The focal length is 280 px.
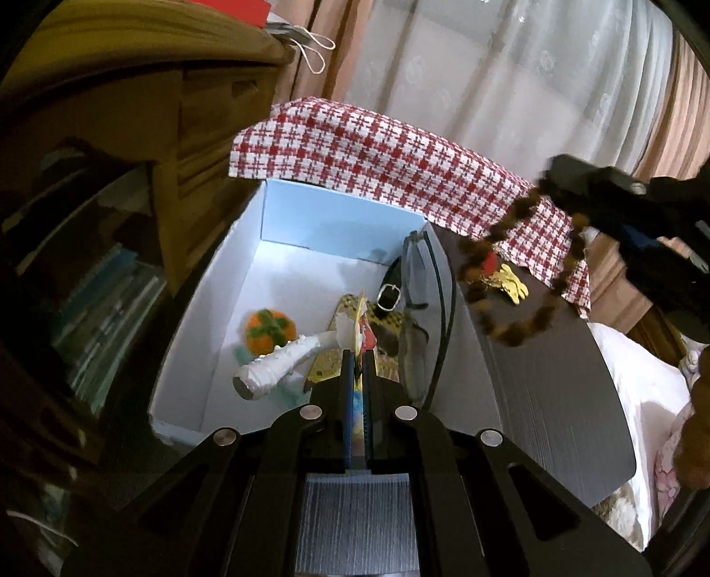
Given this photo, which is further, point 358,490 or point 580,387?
point 580,387

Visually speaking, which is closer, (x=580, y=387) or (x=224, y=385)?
(x=224, y=385)

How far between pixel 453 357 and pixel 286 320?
0.373 feet

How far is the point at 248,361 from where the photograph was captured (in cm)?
17.0

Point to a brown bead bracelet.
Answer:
(513, 326)

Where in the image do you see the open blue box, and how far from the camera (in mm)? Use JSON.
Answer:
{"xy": [338, 218], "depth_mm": 246}

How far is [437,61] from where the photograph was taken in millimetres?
599

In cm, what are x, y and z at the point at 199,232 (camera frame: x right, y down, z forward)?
(-27.3, -9.9, 42.4)

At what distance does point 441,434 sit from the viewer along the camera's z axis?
0.222ft

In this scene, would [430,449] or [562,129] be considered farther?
[562,129]

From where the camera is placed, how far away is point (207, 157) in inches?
14.16

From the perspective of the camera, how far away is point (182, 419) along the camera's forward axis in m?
0.104

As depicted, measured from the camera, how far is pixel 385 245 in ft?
0.882

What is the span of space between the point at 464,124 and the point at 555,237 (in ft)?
1.767

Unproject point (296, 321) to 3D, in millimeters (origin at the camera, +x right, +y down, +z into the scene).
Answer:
(-45, 25, 206)

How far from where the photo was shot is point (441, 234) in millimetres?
393

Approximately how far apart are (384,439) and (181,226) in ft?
1.393

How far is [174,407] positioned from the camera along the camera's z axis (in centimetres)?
9.7

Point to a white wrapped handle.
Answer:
[278, 366]

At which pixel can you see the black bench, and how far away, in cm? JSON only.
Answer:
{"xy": [557, 400], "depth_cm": 22.5}

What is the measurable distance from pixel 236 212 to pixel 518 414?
620mm
